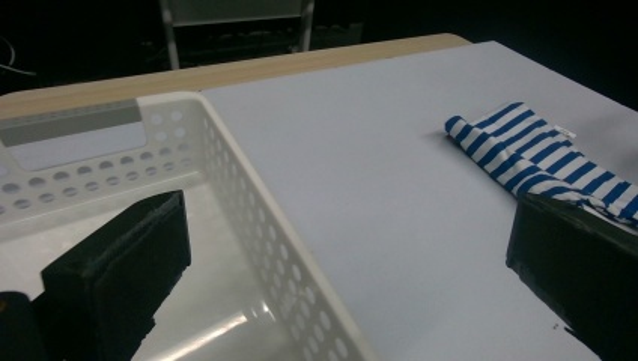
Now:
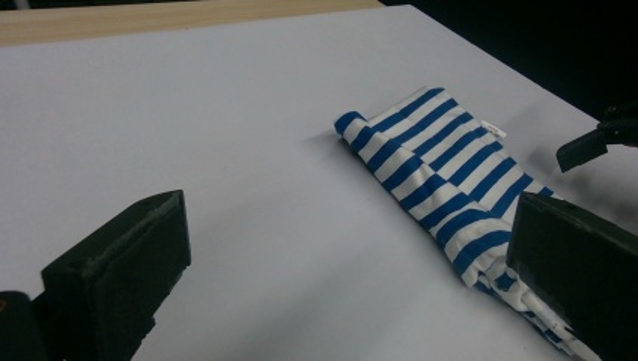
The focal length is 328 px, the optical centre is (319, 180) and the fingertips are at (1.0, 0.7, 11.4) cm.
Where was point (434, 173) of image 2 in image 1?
[515, 153]
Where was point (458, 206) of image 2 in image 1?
[532, 172]
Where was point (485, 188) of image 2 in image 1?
[557, 168]
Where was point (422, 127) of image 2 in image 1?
[506, 129]
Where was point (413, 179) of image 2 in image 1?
[500, 156]
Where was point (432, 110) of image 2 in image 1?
[514, 118]
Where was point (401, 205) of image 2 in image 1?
[490, 176]
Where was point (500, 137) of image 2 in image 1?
[570, 137]
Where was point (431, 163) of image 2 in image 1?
[513, 151]
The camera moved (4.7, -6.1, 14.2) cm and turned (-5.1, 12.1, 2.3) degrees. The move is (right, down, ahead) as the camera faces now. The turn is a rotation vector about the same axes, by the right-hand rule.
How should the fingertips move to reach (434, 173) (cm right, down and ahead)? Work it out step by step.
Match in image 1: (515, 153)
Lens distortion: small
With the camera's turn undone = (515, 153) rotated by (5.1, -12.1, -2.3) degrees = (430, 121)
Shift in y = 121 - 173 = -52 px
Pixels from centre = 121 - 180 = -59 px
Depth = (focal length · move down - pixels from centre · move ahead) / shift = (328 · (-6.1) - (-59) · 14.2) / (-52) = (-2000.8 - (-837.8)) / (-52) = -1163 / (-52) = 22.4 cm
Right of the camera = (x - centre x) · depth / focal length = (434 - 319) · 22.4 / 328 = 7.9 cm
Down from the camera = (y - centre y) · depth / focal length = (173 - 180) · 22.4 / 328 = -0.5 cm
Offset = (right, down, depth) - fingertips = (7.9, -0.5, 22.4) - (1.0, 0.7, 11.4) = (6.9, -1.2, 11.0) cm
Would the fingertips close on that exact spot? no
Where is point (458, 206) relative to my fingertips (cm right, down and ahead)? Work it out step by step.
Match in image 1: (532, 172)
Lens distortion: small
With the camera's turn undone = (532, 172) rotated by (5.1, -12.1, -2.3) degrees = (444, 138)
Shift in y = 138 - 206 = -68 px
Pixels from centre = 138 - 180 = -42 px
Depth = (focal length · move down - pixels from centre · move ahead) / shift = (328 · (-6.1) - (-42) · 14.2) / (-68) = (-2000.8 - (-596.4)) / (-68) = -1404.4 / (-68) = 20.7 cm
Right of the camera = (x - centre x) · depth / focal length = (458 - 319) · 20.7 / 328 = 8.8 cm
Down from the camera = (y - centre y) · depth / focal length = (206 - 180) · 20.7 / 328 = 1.6 cm
Offset = (right, down, depth) - fingertips = (8.8, 1.6, 20.7) - (1.0, 0.7, 11.4) = (7.8, 0.9, 9.3) cm
Would the fingertips close on that exact spot? no
